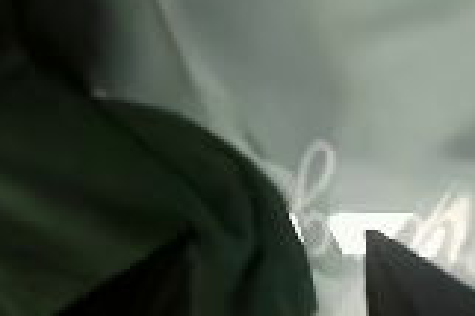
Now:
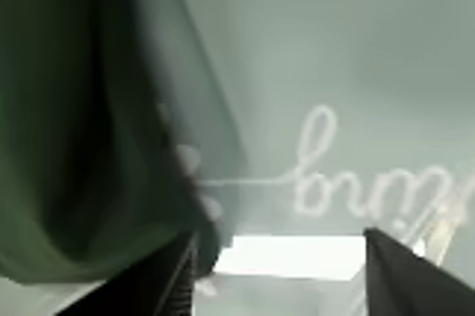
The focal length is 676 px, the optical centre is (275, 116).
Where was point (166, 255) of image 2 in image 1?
on the gripper
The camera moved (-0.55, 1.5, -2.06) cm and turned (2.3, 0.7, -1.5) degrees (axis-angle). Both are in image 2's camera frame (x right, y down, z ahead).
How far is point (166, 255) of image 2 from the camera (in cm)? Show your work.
In image 1: it moves with the camera, so can't triangulate
Estimated depth ≈ 17.1 cm
